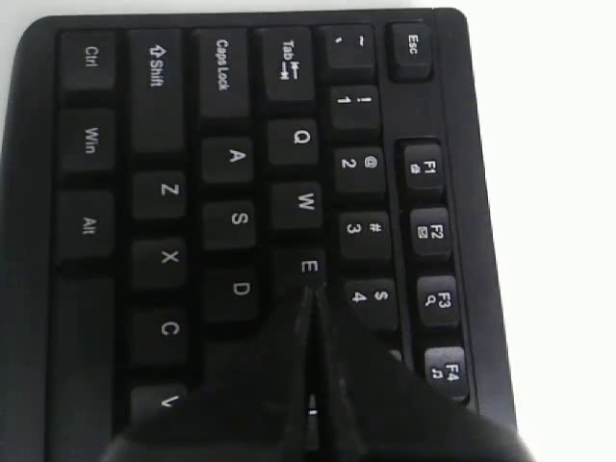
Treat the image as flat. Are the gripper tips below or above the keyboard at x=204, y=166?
below
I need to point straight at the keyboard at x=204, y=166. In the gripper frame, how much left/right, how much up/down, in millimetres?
left: 30 millimetres / up: 39 millimetres
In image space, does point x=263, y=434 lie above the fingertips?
no
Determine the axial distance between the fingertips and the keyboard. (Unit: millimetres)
around 30 millimetres
